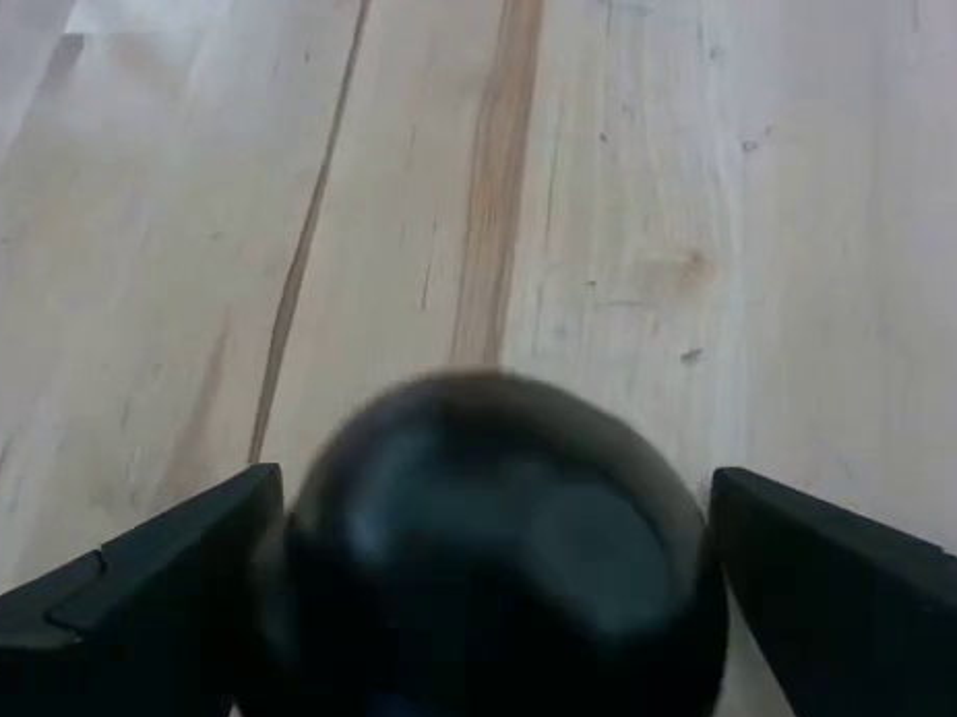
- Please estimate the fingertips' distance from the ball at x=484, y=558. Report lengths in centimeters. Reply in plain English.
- The distance separating the ball at x=484, y=558 from the fingertips is 4.1 cm.
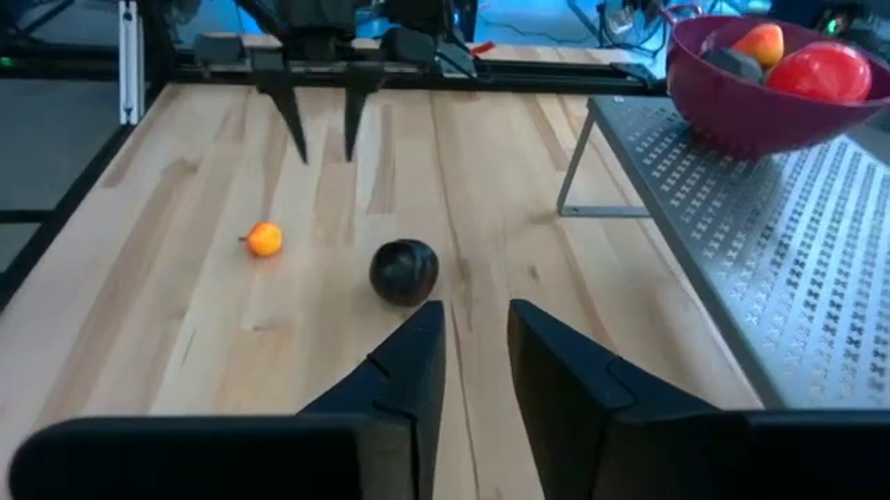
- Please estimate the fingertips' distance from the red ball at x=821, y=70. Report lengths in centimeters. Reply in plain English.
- The distance separating the red ball at x=821, y=70 from the fingertips is 32.3 cm.
